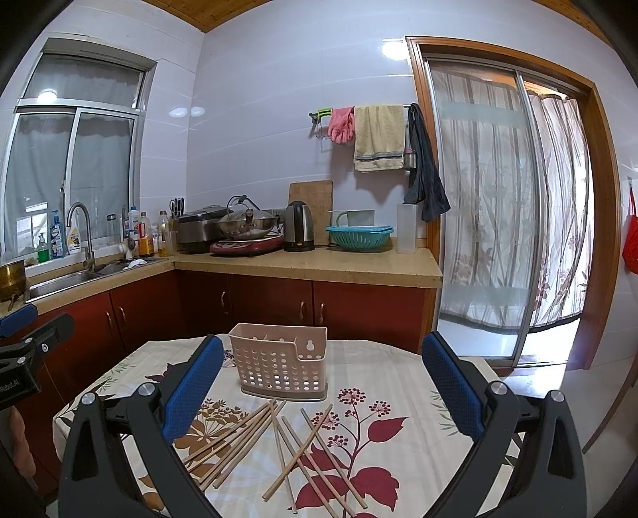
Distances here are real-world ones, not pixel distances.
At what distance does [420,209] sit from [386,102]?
0.614 metres

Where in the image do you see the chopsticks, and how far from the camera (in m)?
(279,450), 0.308 m

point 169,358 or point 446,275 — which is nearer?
point 169,358

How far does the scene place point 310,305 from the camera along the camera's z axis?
0.811 meters

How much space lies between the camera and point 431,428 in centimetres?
33.4

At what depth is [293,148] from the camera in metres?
1.280

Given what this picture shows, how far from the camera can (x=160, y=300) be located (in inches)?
36.83

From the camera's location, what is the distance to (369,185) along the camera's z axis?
1190 millimetres

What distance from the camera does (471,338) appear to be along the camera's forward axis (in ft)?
4.395

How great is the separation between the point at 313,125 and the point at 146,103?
4.173 feet

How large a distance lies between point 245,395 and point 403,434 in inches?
12.77

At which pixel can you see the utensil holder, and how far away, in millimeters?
[281, 361], 419 millimeters

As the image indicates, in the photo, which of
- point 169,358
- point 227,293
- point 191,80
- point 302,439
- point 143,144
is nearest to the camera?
point 302,439

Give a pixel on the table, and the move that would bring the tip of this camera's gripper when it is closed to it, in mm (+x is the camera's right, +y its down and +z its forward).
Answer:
(399,367), offset (185, 199, 404)

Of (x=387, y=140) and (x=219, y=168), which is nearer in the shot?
(x=387, y=140)

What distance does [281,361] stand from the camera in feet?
1.374

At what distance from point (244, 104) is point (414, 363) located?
1.725m

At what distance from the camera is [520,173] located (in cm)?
104.1

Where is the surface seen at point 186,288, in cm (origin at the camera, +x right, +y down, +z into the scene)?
(-63.9, 9.4, 102.5)

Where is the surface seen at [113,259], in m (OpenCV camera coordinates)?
(-1.237, -0.055, 1.065)
